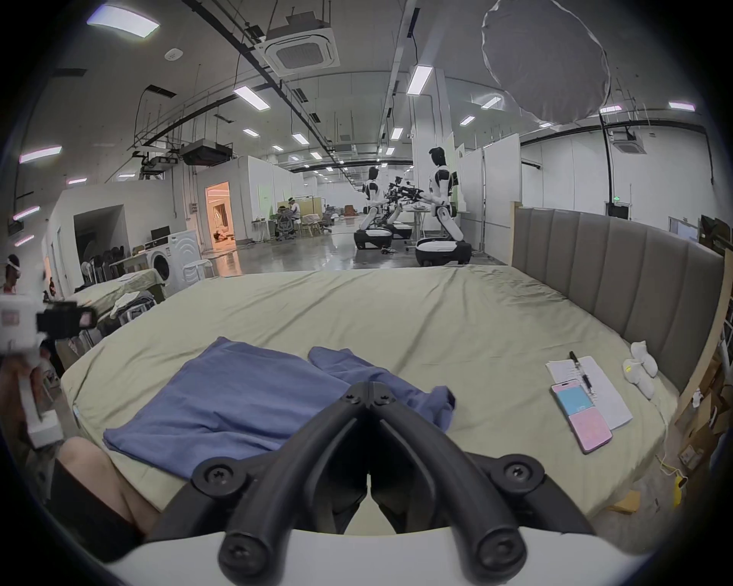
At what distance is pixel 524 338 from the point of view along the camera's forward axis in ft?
1.524

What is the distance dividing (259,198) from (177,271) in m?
5.749

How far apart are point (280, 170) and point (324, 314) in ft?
28.844

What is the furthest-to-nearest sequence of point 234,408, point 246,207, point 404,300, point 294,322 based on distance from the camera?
point 246,207, point 404,300, point 294,322, point 234,408

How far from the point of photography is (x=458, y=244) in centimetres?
250.8

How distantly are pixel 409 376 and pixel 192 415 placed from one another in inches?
17.11

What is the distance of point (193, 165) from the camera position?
15.647 ft

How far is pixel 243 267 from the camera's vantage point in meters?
3.998

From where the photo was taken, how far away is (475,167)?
9.871 feet

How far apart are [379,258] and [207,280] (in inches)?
109.25

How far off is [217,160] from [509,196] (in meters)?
8.218

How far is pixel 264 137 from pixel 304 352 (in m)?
9.462

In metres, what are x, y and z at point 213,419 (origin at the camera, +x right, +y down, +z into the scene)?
(-0.272, 0.225, 0.282)

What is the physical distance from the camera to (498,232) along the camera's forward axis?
2708mm

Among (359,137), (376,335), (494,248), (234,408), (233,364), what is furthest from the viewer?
(359,137)

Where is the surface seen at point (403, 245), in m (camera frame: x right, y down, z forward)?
(0.769, -0.973, 4.355)

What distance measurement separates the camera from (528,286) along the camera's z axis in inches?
31.03

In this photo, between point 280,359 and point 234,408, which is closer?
point 234,408

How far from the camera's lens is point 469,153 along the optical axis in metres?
3.089

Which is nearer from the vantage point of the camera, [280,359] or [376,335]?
[280,359]

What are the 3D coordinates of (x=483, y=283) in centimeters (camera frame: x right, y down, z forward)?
(50.5, -4.3, 85.5)

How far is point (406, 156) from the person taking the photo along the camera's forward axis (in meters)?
7.494

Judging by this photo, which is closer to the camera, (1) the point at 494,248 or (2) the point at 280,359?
(2) the point at 280,359
